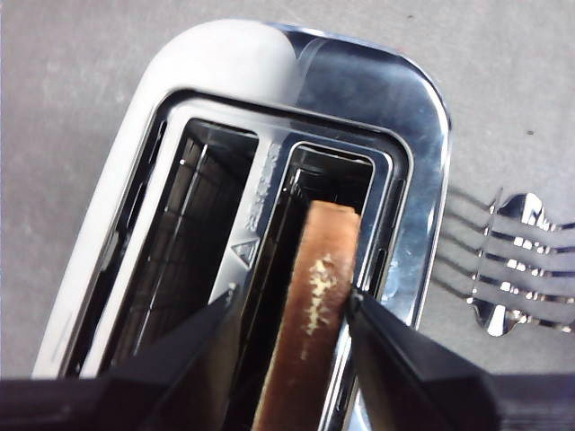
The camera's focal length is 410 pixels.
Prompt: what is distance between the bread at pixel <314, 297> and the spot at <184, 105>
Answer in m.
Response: 0.122 metres

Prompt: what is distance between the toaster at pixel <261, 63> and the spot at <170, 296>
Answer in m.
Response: 0.133 metres

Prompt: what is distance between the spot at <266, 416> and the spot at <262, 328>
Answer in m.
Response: 0.073 metres

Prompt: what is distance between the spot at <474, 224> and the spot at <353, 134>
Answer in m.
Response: 0.206 metres

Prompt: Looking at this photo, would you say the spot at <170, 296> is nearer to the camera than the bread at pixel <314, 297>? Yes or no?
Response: no

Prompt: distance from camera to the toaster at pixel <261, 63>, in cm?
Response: Depth: 19.2 centimetres.

